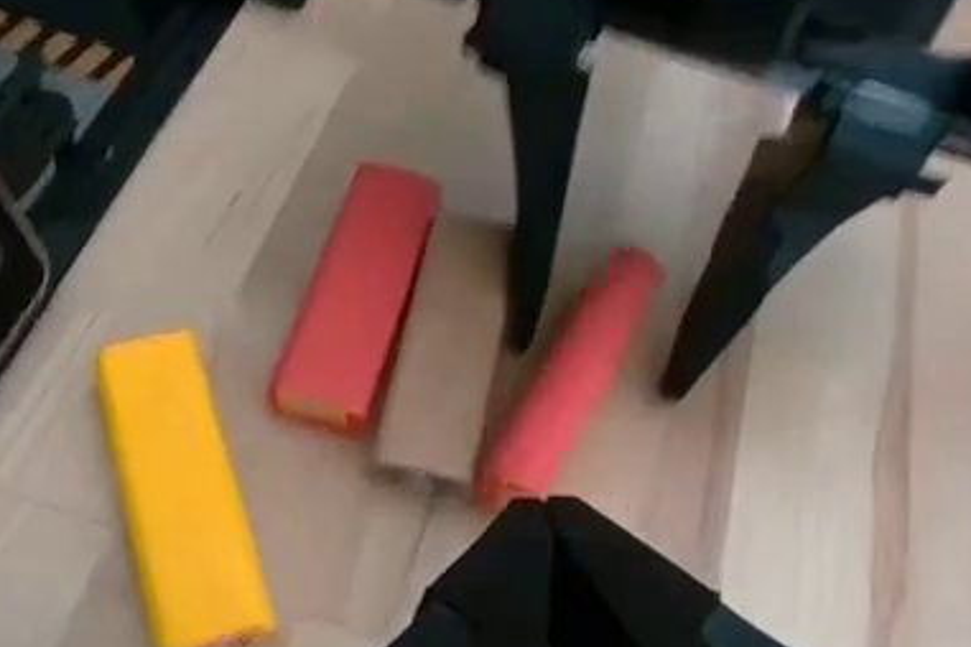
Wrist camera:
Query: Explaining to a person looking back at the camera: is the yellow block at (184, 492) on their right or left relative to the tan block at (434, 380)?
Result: Right.
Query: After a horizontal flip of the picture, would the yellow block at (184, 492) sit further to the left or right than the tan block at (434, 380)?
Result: Right.
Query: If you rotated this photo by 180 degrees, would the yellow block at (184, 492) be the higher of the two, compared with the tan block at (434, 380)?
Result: Yes.
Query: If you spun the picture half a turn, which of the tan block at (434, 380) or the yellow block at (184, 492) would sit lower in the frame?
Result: The tan block.
